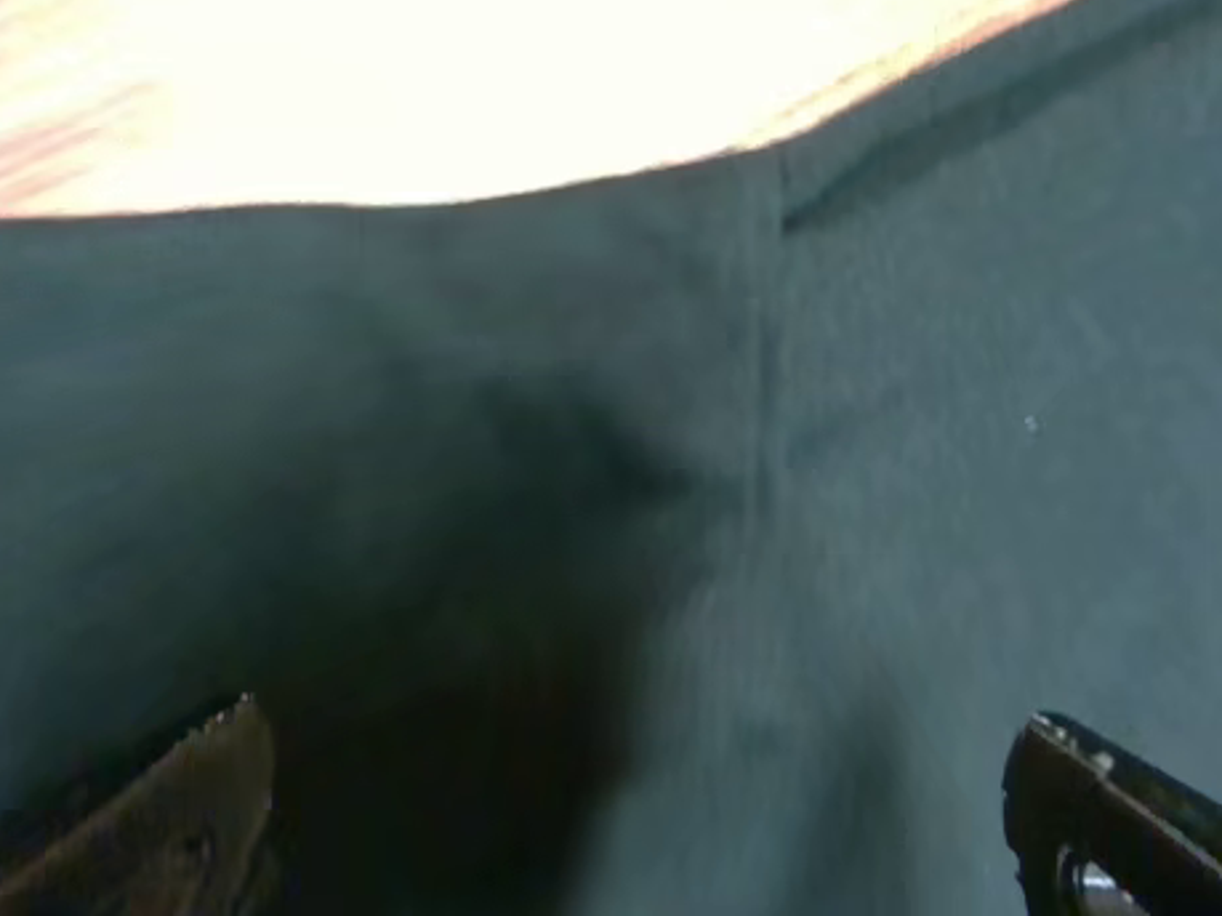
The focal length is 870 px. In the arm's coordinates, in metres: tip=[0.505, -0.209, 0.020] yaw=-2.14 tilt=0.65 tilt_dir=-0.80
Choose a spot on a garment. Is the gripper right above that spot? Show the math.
Garment: at (680, 480)
Spot straight below the gripper: (606, 714)
Gap right in the image ≈ 0.010 m
Gap up in the image ≈ 0.034 m
Image right, in the arm's axes = (cos(yaw), sin(yaw)) = (cos(-2.14), sin(-2.14)) = (-0.539, -0.842)
Image up, in the arm's axes = (-sin(yaw), cos(yaw)) = (0.842, -0.539)
Move = gap right · image right + gap up · image up = 0.010 · (-0.539, -0.842) + 0.034 · (0.842, -0.539) = (0.023, -0.027) m
New position = tip + move = (0.505, -0.209) + (0.023, -0.027) = (0.528, -0.236) m
Distance to move = √(0.023² + (-0.027)²) = 0.035 m
Lined up (within 0.02 m)? 0.035 ≥ 0.02, so no
